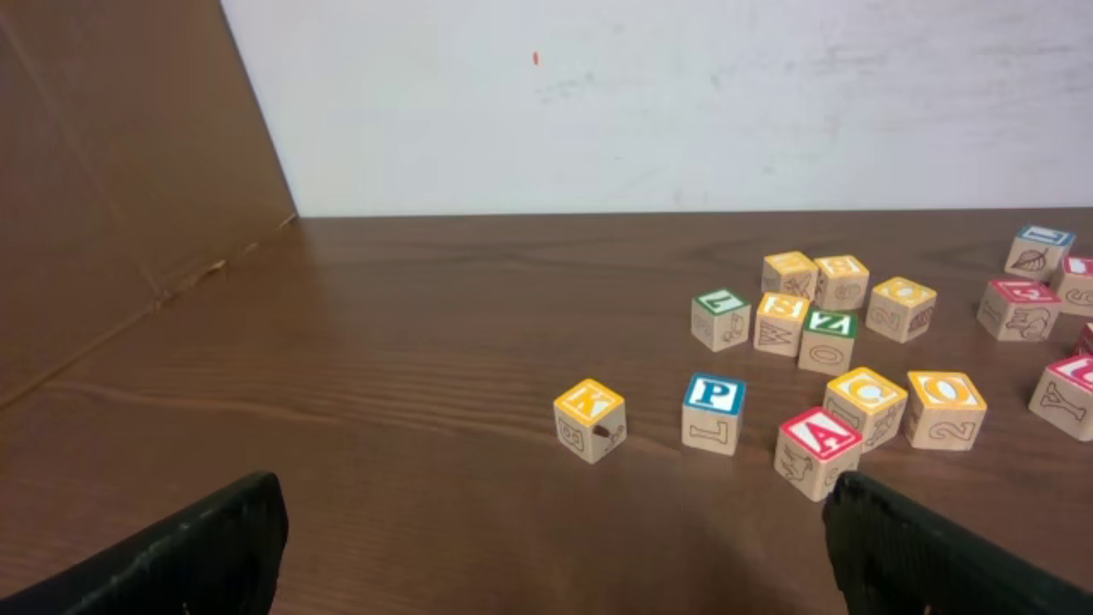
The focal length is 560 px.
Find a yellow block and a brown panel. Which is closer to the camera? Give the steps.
Yellow block: pixel (588, 419), depth ≈ 30.2 cm
Brown panel: pixel (103, 188), depth ≈ 48.7 cm
Depths: 30.2 < 48.7
Closer to the camera: yellow block
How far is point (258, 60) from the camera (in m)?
0.630
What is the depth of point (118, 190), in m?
0.500
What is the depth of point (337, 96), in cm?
63.1
